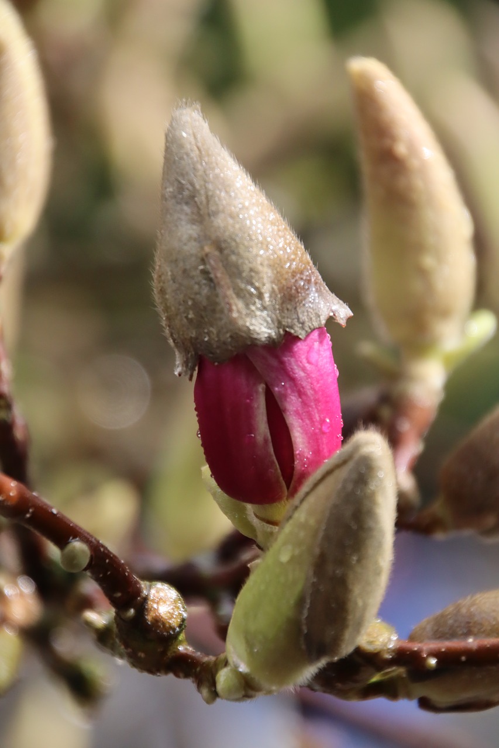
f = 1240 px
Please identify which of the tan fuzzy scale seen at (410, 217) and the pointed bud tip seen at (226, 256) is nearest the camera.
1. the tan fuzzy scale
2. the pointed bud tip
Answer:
2.
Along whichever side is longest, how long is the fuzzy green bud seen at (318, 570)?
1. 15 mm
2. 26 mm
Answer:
2.
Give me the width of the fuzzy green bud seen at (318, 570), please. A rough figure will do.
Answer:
12 mm
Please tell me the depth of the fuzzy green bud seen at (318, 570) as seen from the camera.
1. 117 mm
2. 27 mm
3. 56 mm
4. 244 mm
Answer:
1.
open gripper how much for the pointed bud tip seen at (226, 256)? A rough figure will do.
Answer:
14 mm
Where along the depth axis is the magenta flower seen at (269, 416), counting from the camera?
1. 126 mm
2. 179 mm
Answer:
1.
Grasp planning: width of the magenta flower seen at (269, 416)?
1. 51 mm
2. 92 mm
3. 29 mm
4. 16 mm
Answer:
4.
